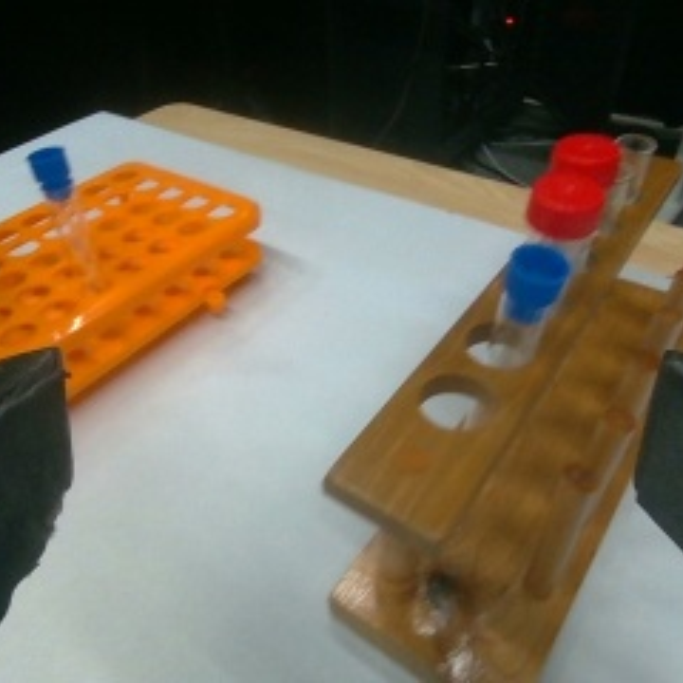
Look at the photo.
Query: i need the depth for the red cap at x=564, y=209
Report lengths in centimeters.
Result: 17.6 centimeters
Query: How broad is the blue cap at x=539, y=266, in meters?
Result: 0.014 meters
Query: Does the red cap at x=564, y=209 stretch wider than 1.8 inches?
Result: nope
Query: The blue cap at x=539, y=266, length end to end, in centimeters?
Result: 2.1 centimeters
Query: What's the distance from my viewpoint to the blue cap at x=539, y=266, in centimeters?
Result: 17.0 centimeters
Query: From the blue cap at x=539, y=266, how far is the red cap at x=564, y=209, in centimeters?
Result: 2.0 centimeters
